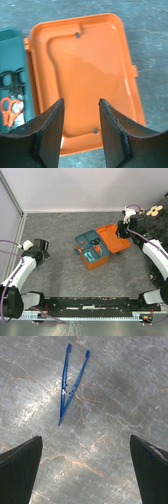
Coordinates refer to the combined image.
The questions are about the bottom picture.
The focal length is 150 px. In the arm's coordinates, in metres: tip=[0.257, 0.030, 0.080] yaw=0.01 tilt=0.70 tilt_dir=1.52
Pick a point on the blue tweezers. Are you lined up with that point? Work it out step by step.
Blue tweezers: at (77, 381)
Where the gripper would land if lowered vertically: (83, 424)
Error right in the picture ≈ -0.006 m
Error up in the picture ≈ 0.060 m
Picture right, in the arm's axes = (cos(yaw), sin(yaw)) = (cos(0.01), sin(0.01)) = (1.000, 0.010)
Picture up, in the arm's axes = (-sin(yaw), cos(yaw)) = (-0.010, 1.000)
Move = error right × picture right + error up × picture up = -0.006 × (1.000, 0.010) + 0.060 × (-0.010, 1.000) = (-0.007, 0.060) m
Goal = tip + move = (0.257, 0.030) + (-0.007, 0.060) = (0.250, 0.090) m
Distance to move = √((-0.007)² + 0.060²) = 0.060 m
Lined up (within 0.02 m)? 0.060 ≥ 0.02, so no
